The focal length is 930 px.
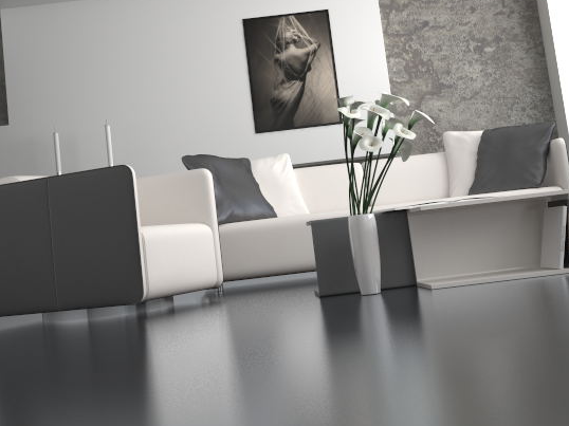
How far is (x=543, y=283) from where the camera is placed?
3231 mm

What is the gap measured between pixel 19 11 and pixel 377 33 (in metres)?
3.10

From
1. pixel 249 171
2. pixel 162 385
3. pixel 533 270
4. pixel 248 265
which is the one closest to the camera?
pixel 162 385

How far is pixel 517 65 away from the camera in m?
8.18

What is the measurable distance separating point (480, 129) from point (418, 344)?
642 cm

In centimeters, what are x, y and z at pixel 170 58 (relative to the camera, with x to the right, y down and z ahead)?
(-97, -132, 788)

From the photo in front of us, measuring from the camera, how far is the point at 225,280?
5.39 metres

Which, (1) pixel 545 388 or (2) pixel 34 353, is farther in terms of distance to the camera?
(2) pixel 34 353

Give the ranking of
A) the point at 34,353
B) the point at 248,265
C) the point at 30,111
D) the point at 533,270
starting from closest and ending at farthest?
the point at 34,353, the point at 533,270, the point at 248,265, the point at 30,111

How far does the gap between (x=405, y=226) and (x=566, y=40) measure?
4693 millimetres

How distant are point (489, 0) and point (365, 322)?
624 centimetres

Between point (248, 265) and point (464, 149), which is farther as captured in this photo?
point (464, 149)

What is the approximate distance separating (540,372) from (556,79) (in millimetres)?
6930

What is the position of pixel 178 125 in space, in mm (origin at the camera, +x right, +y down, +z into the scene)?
(-903, -747, 7862)

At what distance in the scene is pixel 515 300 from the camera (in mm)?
2722

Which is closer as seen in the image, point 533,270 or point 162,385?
point 162,385

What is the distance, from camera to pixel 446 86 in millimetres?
8167

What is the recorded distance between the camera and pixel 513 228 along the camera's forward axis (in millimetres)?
3887

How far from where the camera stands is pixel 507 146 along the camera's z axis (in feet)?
19.0

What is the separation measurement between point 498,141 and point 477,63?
8.17ft

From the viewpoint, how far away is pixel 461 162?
599 cm

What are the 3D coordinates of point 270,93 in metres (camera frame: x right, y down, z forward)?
(-0.12, -1.02, 7.87)

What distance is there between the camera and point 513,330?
204cm
